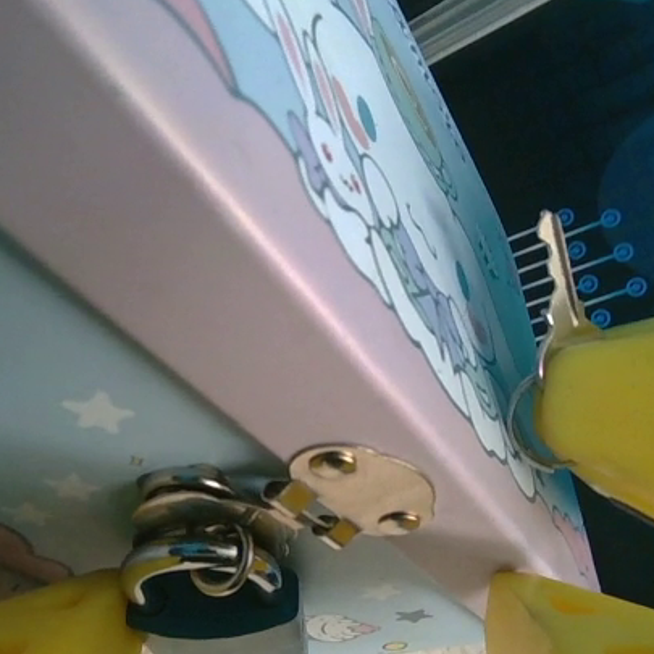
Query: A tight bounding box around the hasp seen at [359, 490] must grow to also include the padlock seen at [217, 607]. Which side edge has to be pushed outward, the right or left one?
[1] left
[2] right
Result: [1]
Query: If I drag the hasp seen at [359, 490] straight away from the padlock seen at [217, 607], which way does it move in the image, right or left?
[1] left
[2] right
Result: [2]
